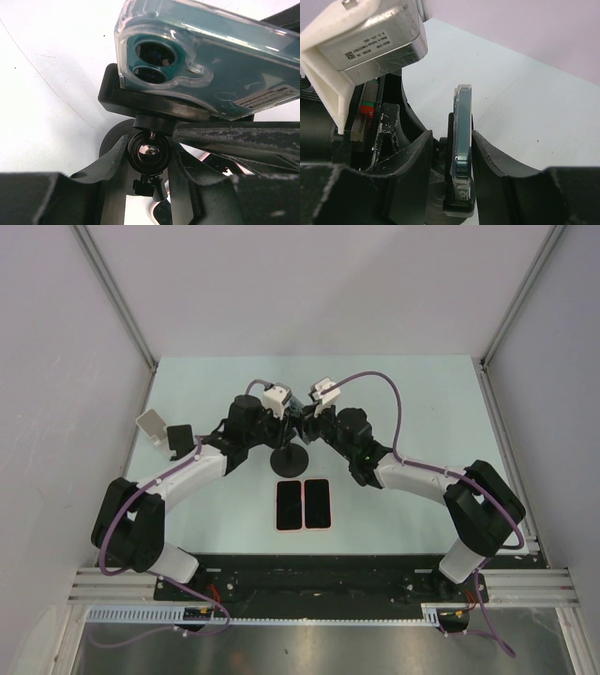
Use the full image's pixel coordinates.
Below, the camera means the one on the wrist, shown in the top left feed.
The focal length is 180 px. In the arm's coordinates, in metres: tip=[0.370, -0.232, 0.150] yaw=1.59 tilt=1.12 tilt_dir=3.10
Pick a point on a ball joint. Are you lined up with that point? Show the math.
Ball joint: at (149, 152)
Spot straight below the gripper: (149, 135)
Gap right in the picture ~ -0.004 m
Gap up in the picture ~ -0.015 m
Picture right, in the arm's axes = (cos(yaw), sin(yaw)) = (cos(1.59), sin(1.59)) = (-0.019, 1.000)
Picture up, in the arm's axes = (-sin(yaw), cos(yaw)) = (-1.000, -0.019)
Move = gap right * picture right + gap up * picture up = -0.004 * (-0.019, 1.000) + (-0.015) * (-1.000, -0.019) = (0.015, -0.004) m
Target = tip + move = (0.370, -0.232) + (0.015, -0.004) = (0.385, -0.236) m
Distance to move = sqrt(0.015**2 + (-0.004)**2) = 0.016 m
Lined up (within 0.02 m)? 0.016 < 0.02, so yes
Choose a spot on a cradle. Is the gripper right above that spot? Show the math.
Cradle: at (141, 100)
Spot straight below the gripper: (149, 135)
Gap right in the picture ~ -0.010 m
Gap up in the picture ~ 0.016 m
Picture right, in the arm's axes = (cos(yaw), sin(yaw)) = (cos(1.59), sin(1.59)) = (-0.019, 1.000)
Picture up, in the arm's axes = (-sin(yaw), cos(yaw)) = (-1.000, -0.019)
Move = gap right * picture right + gap up * picture up = -0.010 * (-0.019, 1.000) + 0.016 * (-1.000, -0.019) = (-0.016, -0.010) m
Target = tip + move = (0.370, -0.232) + (-0.016, -0.010) = (0.354, -0.242) m
Distance to move = sqrt((-0.016)**2 + (-0.010)**2) = 0.019 m
Lined up (within 0.02 m)? 0.019 < 0.02, so yes
